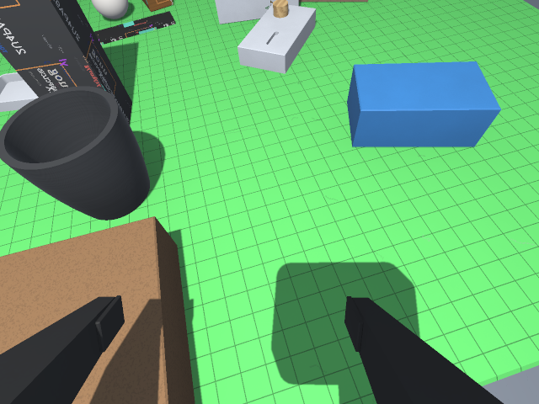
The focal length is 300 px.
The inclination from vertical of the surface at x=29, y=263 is 90°.
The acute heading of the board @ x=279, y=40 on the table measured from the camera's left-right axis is 67°.
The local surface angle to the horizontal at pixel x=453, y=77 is 0°.
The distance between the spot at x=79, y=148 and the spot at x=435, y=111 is 24.6 cm.
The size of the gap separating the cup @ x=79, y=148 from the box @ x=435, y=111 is 15.0 cm.
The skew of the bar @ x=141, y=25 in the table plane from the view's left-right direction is 24°.
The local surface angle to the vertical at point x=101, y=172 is 3°.
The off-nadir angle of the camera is 33°.
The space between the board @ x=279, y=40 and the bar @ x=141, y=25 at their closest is 11.0 cm.
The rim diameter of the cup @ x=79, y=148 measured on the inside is 5.8 cm.
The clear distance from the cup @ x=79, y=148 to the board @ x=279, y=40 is 14.3 cm.
